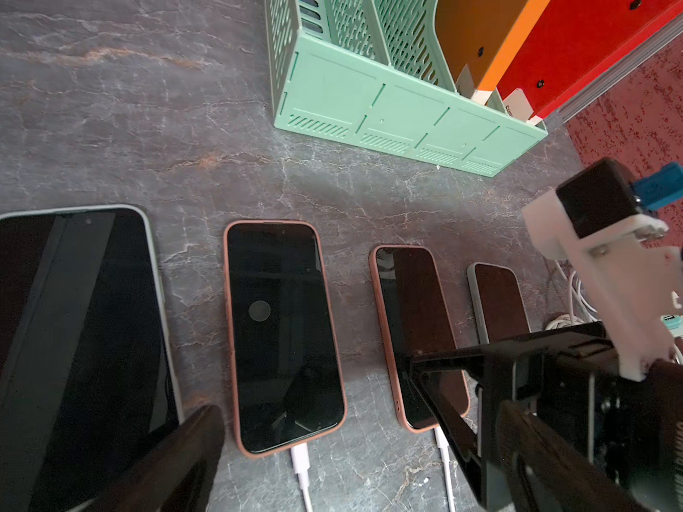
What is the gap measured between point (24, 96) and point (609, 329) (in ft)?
1.204

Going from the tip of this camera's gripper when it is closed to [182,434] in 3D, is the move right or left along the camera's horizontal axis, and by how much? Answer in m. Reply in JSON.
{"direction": "left", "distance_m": 0.049}

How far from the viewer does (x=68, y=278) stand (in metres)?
0.172

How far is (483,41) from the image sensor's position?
27.5cm

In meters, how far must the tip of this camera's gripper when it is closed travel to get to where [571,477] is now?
0.057

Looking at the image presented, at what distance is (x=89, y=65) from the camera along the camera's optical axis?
0.233m

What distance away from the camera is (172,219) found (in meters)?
0.216

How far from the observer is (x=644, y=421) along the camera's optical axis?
0.348 feet

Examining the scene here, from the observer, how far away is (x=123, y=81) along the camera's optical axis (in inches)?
9.42

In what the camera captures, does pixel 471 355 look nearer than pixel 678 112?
Yes

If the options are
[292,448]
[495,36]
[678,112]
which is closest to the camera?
[292,448]

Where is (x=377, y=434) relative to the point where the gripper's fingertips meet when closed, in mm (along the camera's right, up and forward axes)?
(22, -77, 122)

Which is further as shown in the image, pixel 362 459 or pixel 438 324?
pixel 438 324

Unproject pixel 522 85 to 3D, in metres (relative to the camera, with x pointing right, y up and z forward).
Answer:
(0.218, 0.193, 0.330)

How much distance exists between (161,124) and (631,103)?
2.850 feet

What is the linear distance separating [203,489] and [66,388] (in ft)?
0.390

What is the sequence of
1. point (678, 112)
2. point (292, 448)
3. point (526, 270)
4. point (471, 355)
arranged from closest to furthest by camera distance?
1. point (471, 355)
2. point (292, 448)
3. point (526, 270)
4. point (678, 112)

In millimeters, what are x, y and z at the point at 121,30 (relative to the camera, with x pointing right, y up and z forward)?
(-185, 179, 255)

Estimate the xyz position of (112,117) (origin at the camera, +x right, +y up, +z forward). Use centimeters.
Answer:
(-16.9, 9.7, 22.5)

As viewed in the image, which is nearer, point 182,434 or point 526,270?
point 182,434

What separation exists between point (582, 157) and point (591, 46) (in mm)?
513

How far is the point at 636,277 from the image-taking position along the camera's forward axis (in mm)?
126

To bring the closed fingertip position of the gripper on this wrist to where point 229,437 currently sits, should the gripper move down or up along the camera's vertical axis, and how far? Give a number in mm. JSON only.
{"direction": "down", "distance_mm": 54}

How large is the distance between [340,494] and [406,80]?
309 millimetres

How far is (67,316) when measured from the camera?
0.165 metres

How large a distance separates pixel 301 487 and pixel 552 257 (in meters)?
0.199

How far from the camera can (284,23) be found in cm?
25.3
